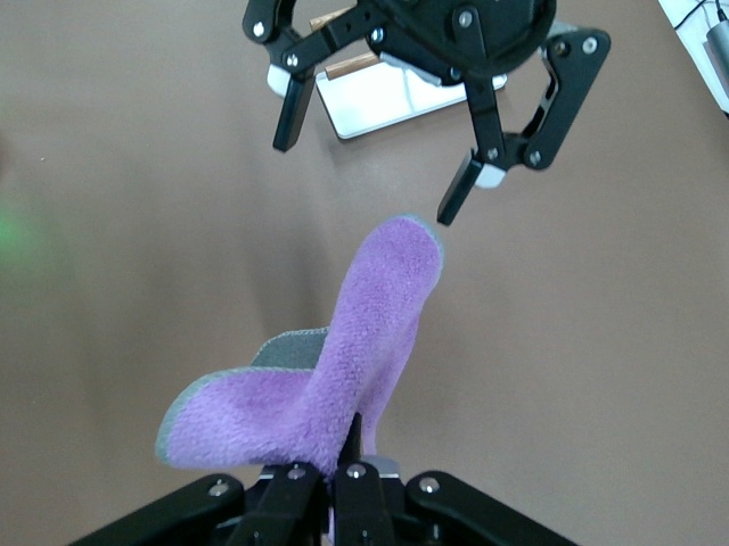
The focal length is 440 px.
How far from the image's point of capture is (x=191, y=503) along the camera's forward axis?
103mm

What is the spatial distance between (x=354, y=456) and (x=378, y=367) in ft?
0.13

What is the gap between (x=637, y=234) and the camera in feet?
1.76

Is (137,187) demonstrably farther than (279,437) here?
Yes

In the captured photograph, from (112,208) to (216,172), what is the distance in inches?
5.48

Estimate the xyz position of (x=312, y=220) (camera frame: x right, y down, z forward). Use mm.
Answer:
(-68, -68, 546)

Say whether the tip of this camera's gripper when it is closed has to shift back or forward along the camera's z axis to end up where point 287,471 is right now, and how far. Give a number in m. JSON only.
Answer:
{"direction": "back", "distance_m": 0.045}

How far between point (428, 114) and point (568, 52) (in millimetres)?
385

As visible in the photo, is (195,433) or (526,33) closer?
(195,433)

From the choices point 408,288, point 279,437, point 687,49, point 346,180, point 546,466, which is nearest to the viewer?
point 279,437

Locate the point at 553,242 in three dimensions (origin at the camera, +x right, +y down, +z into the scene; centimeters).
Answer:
(22.6, -3.9, 53.4)

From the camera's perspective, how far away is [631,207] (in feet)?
1.79

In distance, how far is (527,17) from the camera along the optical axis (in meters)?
0.20

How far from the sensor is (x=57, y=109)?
60.1 centimetres

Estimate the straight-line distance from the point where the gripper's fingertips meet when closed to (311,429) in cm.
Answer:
3.1

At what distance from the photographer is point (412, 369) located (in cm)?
49.0

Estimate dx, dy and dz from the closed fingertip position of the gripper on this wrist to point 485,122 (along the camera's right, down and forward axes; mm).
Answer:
(75, -142, 73)

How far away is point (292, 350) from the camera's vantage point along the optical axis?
0.19 m

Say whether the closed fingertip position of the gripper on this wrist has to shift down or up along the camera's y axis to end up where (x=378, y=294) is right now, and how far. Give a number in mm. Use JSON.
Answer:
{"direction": "up", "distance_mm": 53}

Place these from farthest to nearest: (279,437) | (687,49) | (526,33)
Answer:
1. (687,49)
2. (526,33)
3. (279,437)

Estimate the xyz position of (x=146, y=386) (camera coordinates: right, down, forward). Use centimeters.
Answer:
(-24.8, 12.5, 49.2)

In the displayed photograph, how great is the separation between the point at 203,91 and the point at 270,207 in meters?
0.21

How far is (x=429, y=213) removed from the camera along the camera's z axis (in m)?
0.55

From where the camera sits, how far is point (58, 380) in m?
0.49

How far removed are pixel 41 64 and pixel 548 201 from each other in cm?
72.4

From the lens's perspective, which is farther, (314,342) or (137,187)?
(137,187)

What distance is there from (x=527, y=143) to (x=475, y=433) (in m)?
0.34
